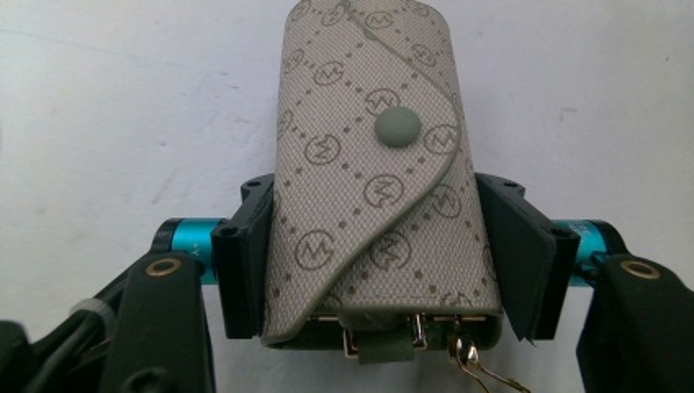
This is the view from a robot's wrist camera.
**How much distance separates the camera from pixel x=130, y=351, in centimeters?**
4.7 centimeters

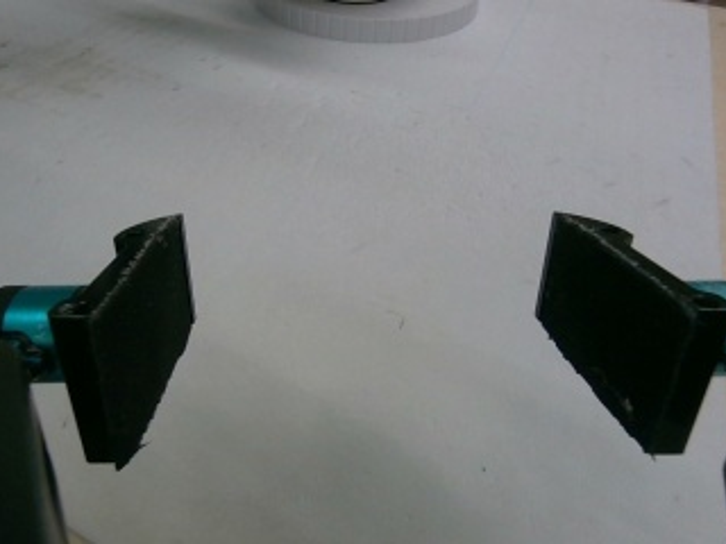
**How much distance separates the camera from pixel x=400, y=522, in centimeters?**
12.9 centimeters

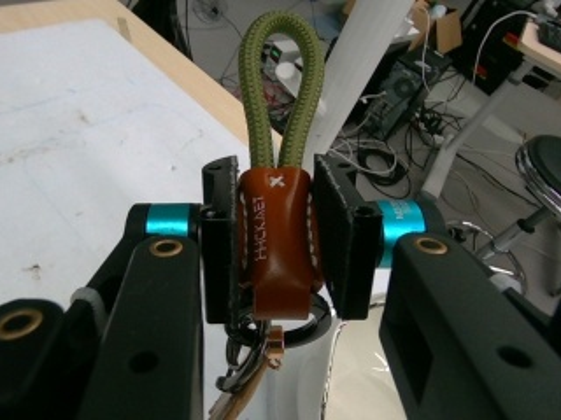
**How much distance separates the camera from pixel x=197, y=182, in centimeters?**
37.4 centimeters

